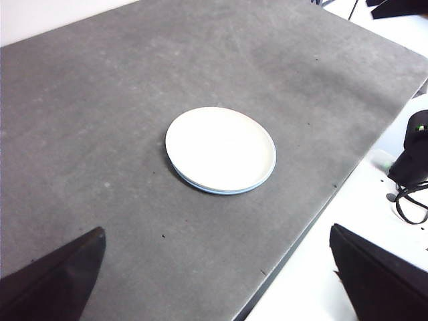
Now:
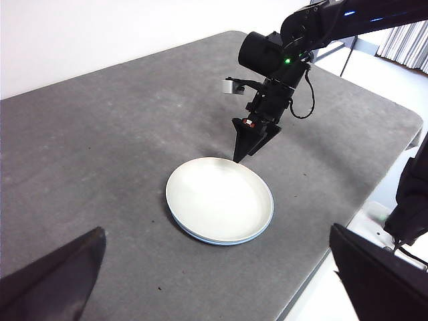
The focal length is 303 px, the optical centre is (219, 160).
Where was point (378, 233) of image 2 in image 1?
[381, 180]
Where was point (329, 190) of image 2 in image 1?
[333, 139]
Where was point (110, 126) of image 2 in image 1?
[104, 77]
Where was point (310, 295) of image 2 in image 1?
[312, 240]
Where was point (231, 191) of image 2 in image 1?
[232, 142]
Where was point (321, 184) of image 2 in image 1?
[325, 133]
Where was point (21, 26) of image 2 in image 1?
out of view
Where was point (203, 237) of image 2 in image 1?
[205, 186]
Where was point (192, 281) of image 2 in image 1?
[195, 228]
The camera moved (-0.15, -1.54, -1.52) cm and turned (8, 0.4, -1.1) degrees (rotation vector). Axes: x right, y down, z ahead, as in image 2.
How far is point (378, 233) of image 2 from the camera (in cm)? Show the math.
Match in image 1: (381, 180)
Lens distortion: small
Corrected for the turn = (381, 180) rotated by (-8, -0.4, 1.1) degrees = (381, 226)
Shift in y = 226 - 233 = -7 px, too small to triangulate
Depth by eye ~ 58.6 cm
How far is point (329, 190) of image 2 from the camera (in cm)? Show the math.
Match in image 1: (333, 139)
Lens distortion: small
Corrected for the turn = (333, 139) rotated by (-8, -0.4, 1.1) degrees = (331, 184)
Shift in y = 184 - 190 = -6 px, too small to triangulate
Depth by eye ~ 66.2 cm
